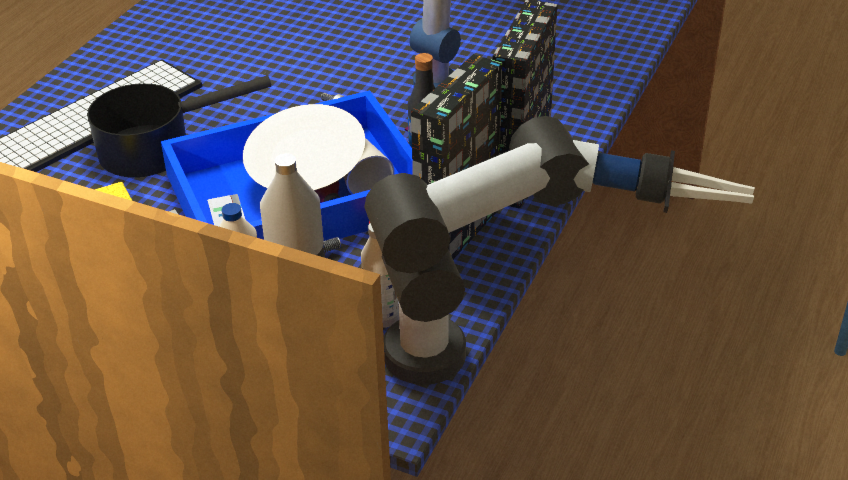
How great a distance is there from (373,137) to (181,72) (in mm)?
452

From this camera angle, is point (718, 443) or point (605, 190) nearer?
point (718, 443)

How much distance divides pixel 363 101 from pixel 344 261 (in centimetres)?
39.0

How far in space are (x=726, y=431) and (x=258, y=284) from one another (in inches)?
65.16

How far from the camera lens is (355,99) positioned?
232.2cm

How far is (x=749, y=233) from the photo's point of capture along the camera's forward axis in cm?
334.8

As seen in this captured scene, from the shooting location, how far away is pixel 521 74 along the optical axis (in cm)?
200.5

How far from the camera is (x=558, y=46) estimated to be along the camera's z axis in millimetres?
2594

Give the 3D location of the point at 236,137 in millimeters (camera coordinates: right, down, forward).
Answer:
(-341, -186, 2266)

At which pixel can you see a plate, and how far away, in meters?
(311,141), 2.217 meters

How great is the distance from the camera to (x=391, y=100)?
2448mm

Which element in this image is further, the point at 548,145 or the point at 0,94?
the point at 0,94

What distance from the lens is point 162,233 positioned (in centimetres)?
148.1

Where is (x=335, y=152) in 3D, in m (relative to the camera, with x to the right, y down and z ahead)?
(-0.156, -0.154, 2.191)

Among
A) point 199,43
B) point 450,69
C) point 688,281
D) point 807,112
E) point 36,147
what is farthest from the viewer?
point 807,112

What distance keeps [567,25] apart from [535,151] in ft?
2.87

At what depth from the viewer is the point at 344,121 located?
7.293 feet

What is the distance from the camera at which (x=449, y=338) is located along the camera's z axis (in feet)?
6.18
